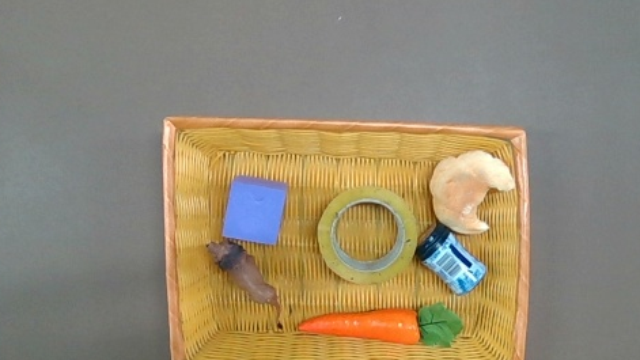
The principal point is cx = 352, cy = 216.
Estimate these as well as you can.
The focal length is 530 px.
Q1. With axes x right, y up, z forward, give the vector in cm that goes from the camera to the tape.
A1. (1.6, -6.4, 60.9)

